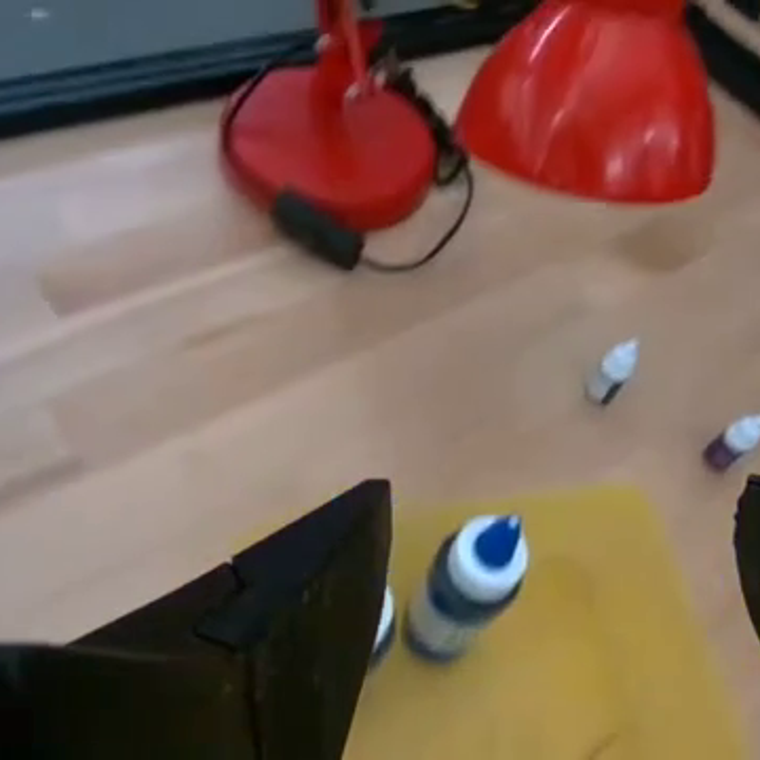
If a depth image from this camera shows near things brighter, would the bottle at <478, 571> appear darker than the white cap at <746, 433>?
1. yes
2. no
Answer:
2
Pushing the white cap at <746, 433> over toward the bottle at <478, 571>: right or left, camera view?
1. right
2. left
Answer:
2
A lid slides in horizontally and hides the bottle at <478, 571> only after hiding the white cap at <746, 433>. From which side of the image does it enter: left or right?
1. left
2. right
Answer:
2
